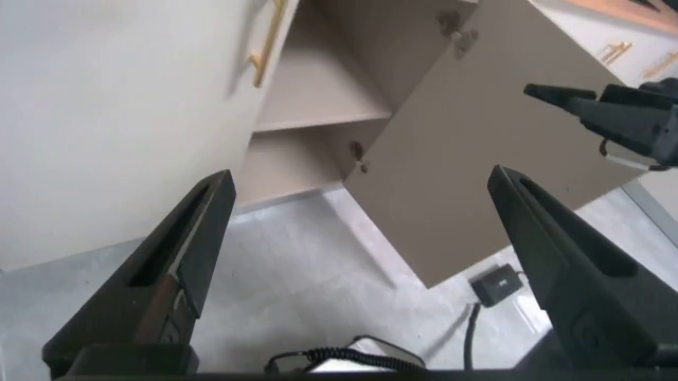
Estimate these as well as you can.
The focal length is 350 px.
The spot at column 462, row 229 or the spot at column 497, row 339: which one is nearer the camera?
The spot at column 462, row 229.
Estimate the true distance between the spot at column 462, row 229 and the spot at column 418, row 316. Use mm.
399 mm.
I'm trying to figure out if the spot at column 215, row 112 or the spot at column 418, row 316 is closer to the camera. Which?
The spot at column 215, row 112.
